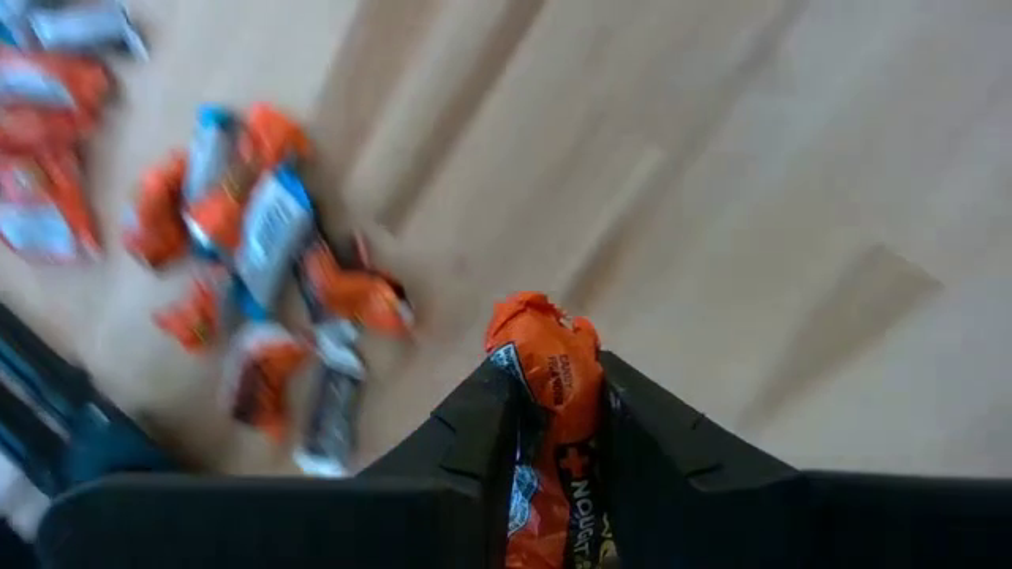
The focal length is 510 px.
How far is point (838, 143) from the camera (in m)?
0.218
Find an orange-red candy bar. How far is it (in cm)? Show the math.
Pixel: (155, 239)
Opposite edges: (153, 169), (156, 268)
Size in the image = sqrt((156 - 153)^2 + (268 - 169)^2) = 99 px
Real size: about 5.8 cm
Depth = focal length * real size / size in the image = 510 * 5.8 / 99 = 29.9 cm
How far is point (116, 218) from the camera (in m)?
0.328
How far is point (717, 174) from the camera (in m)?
0.233
